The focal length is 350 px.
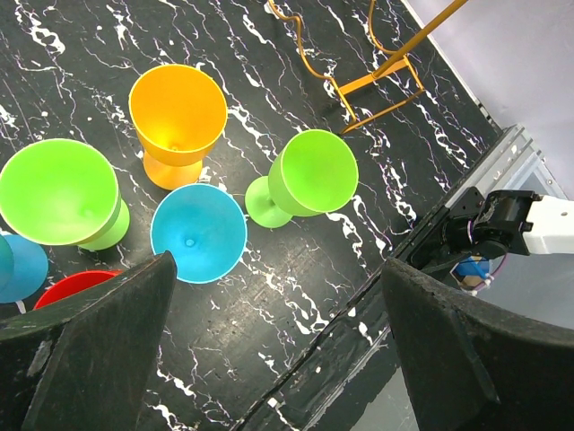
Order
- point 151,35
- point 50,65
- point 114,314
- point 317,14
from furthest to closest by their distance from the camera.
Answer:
point 317,14
point 151,35
point 50,65
point 114,314

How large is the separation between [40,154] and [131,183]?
0.168 meters

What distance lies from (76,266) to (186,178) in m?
0.165

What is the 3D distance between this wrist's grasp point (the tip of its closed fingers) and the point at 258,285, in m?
0.335

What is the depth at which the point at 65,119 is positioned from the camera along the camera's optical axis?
42.5 cm

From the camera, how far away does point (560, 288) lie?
26.17 inches

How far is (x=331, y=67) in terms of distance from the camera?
22.10 inches

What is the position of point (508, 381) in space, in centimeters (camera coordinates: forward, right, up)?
(6.5, 4.3, -3.1)

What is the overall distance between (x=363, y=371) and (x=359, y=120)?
0.382 metres

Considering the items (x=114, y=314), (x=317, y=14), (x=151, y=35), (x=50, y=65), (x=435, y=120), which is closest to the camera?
(x=114, y=314)

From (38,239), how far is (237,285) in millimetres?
251

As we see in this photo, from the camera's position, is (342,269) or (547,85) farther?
(547,85)

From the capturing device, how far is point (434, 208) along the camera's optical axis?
0.591 metres

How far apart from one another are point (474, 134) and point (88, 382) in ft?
2.364

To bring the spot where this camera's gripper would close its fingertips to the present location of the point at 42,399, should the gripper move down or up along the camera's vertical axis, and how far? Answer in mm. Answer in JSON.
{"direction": "down", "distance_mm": 17}

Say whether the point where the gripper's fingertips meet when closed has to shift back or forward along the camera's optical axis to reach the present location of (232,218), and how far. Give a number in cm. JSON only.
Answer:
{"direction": "forward", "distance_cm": 17.9}

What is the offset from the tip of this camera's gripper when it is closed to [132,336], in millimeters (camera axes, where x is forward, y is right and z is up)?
(-41, -44, -18)

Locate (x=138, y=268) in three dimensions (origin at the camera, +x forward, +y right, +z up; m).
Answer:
(0.121, -0.049, -0.018)

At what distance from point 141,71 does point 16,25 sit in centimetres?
14.6

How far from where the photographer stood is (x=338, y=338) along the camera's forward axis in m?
0.503

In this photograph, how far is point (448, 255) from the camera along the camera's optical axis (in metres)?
0.573

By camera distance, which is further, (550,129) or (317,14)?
(550,129)

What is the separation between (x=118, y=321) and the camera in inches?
3.89

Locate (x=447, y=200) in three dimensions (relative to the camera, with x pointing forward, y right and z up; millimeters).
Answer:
(604, 288, 30)

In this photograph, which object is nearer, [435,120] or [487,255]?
[487,255]

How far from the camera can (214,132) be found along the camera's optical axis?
0.339 metres

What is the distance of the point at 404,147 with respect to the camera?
0.587 m
